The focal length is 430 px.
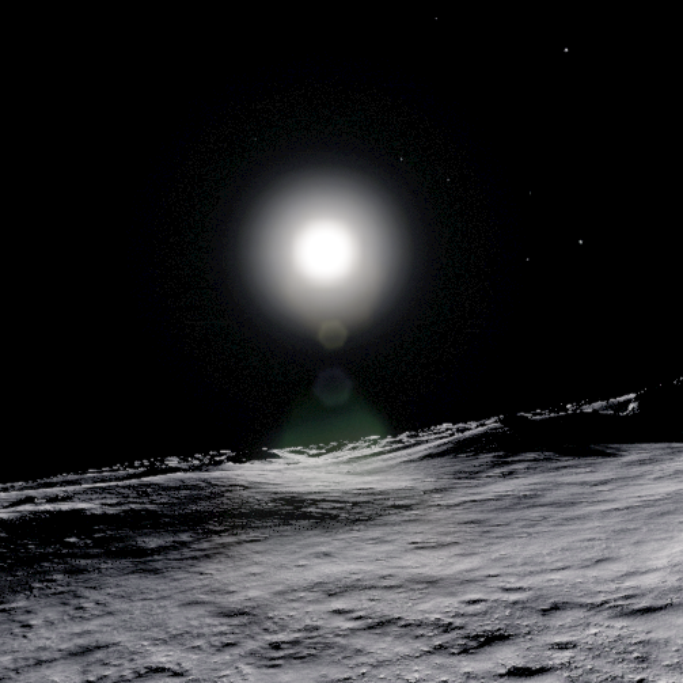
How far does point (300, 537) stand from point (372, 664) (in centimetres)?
941

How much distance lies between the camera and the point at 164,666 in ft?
24.3

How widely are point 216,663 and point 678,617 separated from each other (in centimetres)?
728

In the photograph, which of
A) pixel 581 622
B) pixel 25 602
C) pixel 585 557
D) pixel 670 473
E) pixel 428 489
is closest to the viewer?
pixel 581 622

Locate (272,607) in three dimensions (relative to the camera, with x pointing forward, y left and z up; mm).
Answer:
(9436, 1569, -6032)

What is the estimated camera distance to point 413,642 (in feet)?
22.9

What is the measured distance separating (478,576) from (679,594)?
147 inches

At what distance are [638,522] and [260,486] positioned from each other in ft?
64.4

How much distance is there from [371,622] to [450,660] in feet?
7.01

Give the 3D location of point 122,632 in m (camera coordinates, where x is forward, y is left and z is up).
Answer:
(9.12, 4.80, -6.42)

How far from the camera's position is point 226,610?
31.5 ft

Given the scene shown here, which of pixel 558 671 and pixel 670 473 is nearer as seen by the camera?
pixel 558 671

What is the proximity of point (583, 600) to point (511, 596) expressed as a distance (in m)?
1.24

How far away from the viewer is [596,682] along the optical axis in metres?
5.17

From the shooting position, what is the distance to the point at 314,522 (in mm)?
17092

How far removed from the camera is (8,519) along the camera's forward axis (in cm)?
2006

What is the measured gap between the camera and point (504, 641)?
6.60 meters

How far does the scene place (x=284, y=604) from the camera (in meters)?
9.50

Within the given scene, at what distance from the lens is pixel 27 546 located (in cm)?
1692

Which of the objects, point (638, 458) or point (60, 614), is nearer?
point (60, 614)

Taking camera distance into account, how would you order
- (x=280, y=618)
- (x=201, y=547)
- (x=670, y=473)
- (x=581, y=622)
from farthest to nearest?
(x=670, y=473)
(x=201, y=547)
(x=280, y=618)
(x=581, y=622)

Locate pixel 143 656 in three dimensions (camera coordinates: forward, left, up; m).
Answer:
(7.85, 3.75, -6.00)

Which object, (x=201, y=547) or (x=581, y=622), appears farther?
(x=201, y=547)
